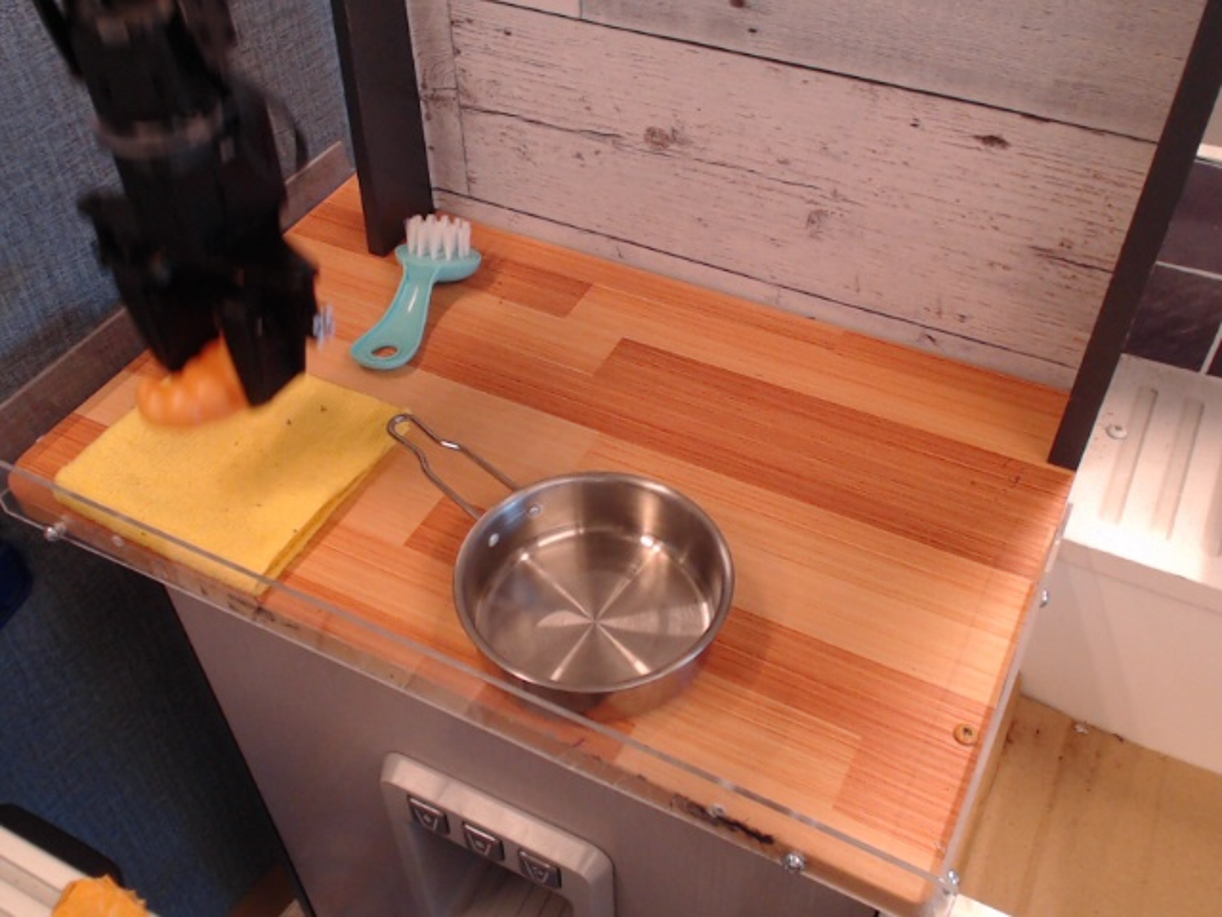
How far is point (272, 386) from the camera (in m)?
0.43
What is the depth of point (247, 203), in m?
0.40
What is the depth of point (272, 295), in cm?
40.1
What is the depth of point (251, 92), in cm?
38.6
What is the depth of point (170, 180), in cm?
37.1
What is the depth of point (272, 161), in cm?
40.6
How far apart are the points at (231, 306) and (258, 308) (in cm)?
0.9
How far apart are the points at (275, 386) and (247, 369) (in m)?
0.02
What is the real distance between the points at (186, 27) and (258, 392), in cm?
12.9
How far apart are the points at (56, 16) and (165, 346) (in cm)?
12.6
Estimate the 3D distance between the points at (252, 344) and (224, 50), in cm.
9.6
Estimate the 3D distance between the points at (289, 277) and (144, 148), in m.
0.06
